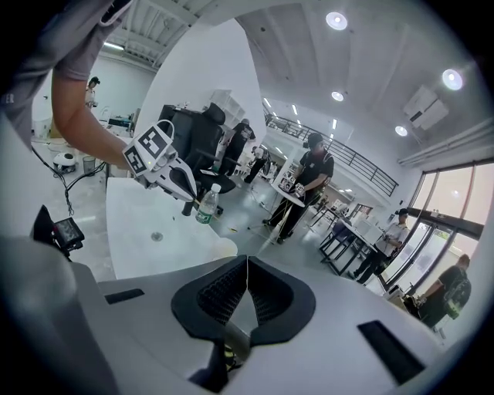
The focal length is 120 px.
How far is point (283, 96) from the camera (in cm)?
470.7
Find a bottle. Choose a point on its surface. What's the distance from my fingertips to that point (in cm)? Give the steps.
Where the fingertips would meet: at (240, 253), depth ≈ 10.7 cm
Bottle: at (208, 206), depth ≈ 42.4 cm
Ahead = object depth - fingertip depth = 42.4 - 10.7 = 31.7 cm
Right of the fingertips ≈ -14.0 cm
Down from the fingertips ≈ -2.6 cm
Distance = √(ahead² + right² + down²) = √(31.7² + (-14.0)² + (-2.6)²) = 34.8 cm
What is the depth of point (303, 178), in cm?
149.2
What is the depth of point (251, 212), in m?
2.059
